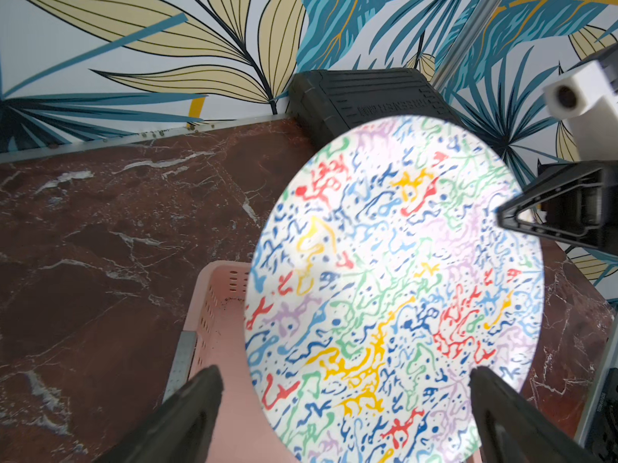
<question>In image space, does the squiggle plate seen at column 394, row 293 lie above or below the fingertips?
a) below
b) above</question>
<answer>b</answer>
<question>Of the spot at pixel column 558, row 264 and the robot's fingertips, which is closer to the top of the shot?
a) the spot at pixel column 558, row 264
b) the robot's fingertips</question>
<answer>a</answer>
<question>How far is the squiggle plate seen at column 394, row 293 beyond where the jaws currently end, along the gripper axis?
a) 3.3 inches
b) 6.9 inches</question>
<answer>a</answer>
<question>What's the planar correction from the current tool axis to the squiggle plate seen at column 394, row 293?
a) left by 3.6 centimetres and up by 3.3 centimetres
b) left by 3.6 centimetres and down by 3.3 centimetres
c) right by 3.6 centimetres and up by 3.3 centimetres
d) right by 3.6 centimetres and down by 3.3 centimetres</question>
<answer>d</answer>
